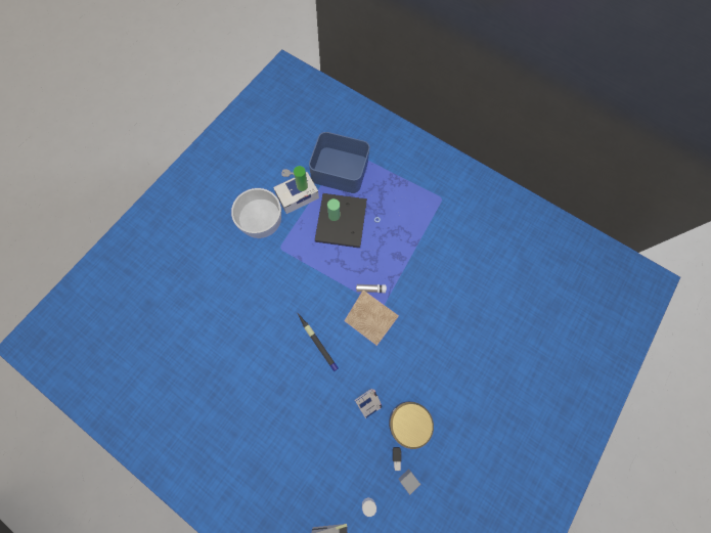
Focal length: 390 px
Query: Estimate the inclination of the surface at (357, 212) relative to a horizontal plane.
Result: ~0 deg
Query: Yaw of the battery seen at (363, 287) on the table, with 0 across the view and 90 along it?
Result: ~1 deg
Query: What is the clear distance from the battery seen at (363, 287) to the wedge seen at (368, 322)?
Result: ~1 cm
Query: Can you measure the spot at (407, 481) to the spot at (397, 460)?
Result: ~4 cm
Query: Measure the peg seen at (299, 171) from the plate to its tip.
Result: ~7 cm
